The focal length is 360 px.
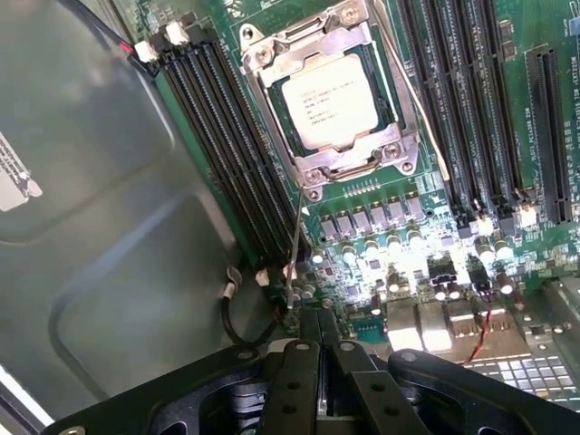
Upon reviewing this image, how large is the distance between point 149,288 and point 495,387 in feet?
0.47

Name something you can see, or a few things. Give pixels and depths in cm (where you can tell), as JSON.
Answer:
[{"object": "green motherboard", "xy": [399, 227], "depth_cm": 21.7}, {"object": "thin socket lever", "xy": [294, 246]}, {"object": "cpu", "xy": [328, 101], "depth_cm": 18.4}]

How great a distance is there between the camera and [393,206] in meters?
0.20

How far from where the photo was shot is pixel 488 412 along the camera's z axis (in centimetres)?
8.0

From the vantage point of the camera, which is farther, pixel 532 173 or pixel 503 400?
pixel 532 173

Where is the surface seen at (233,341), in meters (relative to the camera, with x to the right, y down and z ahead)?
(-0.034, 0.072, 0.216)

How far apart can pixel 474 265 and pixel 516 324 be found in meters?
0.04

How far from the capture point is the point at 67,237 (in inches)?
5.33

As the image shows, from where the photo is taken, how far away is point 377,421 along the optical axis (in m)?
0.07

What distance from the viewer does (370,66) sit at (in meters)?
0.17

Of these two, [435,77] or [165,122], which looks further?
[165,122]

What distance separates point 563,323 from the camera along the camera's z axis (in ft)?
0.66

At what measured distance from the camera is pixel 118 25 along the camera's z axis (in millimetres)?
191

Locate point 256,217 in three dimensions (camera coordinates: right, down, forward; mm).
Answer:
(-21, -3, 231)

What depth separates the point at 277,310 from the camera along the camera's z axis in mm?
267

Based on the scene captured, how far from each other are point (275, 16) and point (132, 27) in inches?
3.19

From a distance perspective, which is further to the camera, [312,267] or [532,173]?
[312,267]

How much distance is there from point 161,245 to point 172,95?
0.289 ft
